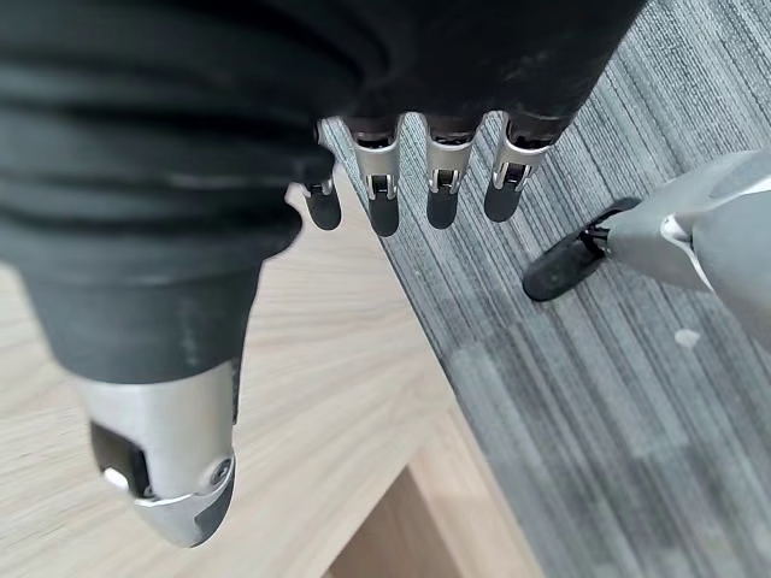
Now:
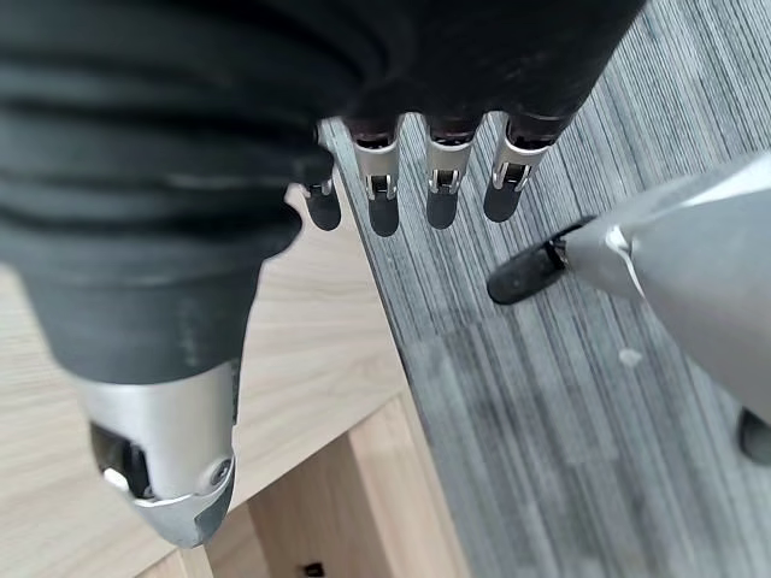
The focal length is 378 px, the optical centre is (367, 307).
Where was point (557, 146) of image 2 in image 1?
[577, 132]
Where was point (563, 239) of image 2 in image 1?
[600, 227]
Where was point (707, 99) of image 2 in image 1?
[731, 59]
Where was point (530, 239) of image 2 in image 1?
[562, 230]
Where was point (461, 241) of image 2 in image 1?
[489, 243]
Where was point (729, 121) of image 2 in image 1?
[758, 78]
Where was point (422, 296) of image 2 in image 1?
[455, 304]
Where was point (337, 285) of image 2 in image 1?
[374, 308]
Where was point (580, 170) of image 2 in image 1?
[605, 152]
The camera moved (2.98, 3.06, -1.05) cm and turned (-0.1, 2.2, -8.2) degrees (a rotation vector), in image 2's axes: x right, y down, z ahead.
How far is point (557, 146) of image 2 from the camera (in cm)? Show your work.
In image 1: (577, 132)
Lens distortion: small
Corrected for the turn = (577, 132) rotated by (0.1, -2.2, 8.2) degrees = (581, 165)
Parallax in x = 581 - 557 = 24 px
Pixels from centre = 581 - 367 = 214 px
Depth = (focal length * move right - pixels from centre * move ahead) / parallax = (378 * 2.98 - 214 * (-1.05)) / 24 = (1126.44 - (-224.7)) / 24 = 1351.14 / 24 = 56.3 cm
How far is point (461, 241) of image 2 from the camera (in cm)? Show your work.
In image 1: (489, 243)
Lens distortion: small
Corrected for the turn = (489, 243) rotated by (0.1, -2.2, 8.2) degrees = (481, 260)
Parallax in x = 481 - 461 = 20 px
Pixels from centre = 481 - 367 = 114 px
Depth = (focal length * move right - pixels from centre * move ahead) / parallax = (378 * 2.98 - 114 * (-1.05)) / 20 = (1126.44 - (-119.7)) / 20 = 1246.14 / 20 = 62.3 cm
